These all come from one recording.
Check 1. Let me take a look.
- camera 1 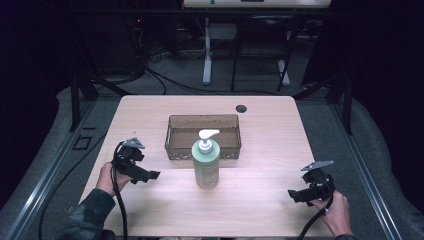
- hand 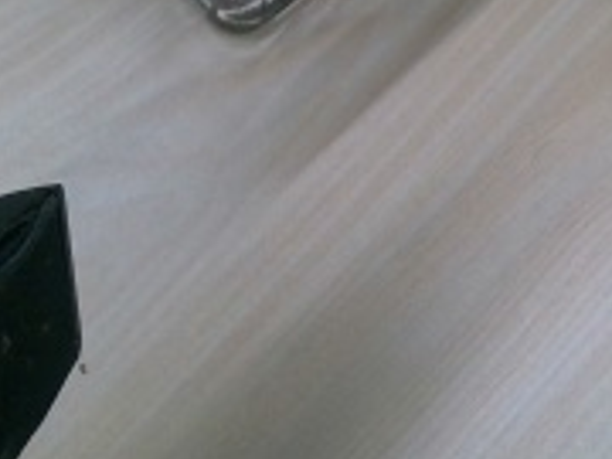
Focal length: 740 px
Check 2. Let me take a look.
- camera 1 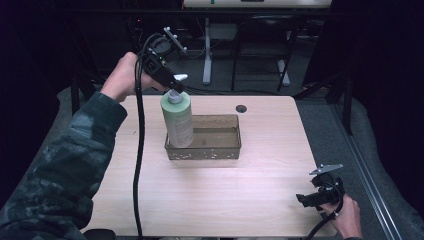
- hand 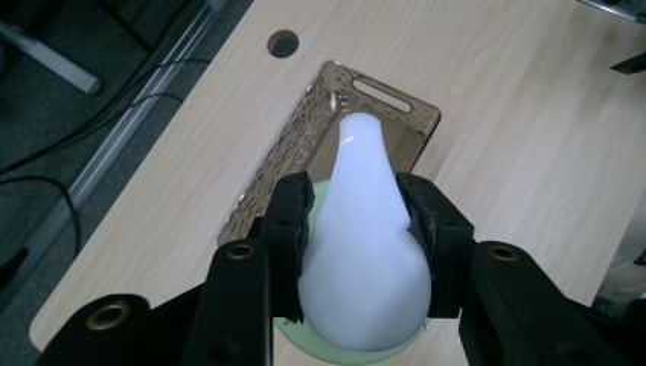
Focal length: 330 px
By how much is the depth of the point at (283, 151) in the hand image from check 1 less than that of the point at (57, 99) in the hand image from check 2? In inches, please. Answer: 43.4 inches
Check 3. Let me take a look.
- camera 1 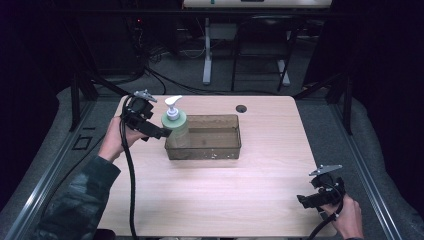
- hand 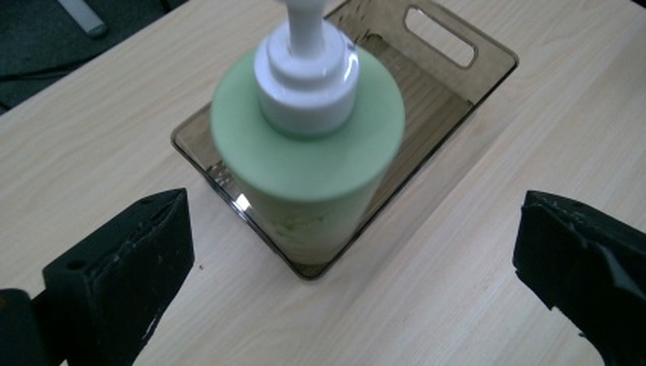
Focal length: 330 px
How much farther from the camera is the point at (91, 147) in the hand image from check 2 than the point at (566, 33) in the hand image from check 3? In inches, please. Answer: 32.7 inches
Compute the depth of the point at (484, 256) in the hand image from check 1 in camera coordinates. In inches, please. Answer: roughly 7.3 inches
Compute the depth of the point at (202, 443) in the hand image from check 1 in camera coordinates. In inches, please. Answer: roughly 6.8 inches
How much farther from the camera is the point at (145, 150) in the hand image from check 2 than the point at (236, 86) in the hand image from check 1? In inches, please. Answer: 39.8 inches
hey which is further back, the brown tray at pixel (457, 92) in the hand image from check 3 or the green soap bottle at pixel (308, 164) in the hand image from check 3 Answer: the brown tray
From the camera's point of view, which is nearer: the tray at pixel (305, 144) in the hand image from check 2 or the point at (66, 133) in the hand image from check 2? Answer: the tray at pixel (305, 144) in the hand image from check 2
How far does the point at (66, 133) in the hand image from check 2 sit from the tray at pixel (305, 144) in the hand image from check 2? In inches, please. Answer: roughly 49.2 inches
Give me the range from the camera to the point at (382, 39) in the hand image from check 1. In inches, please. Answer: roughly 7.9 inches
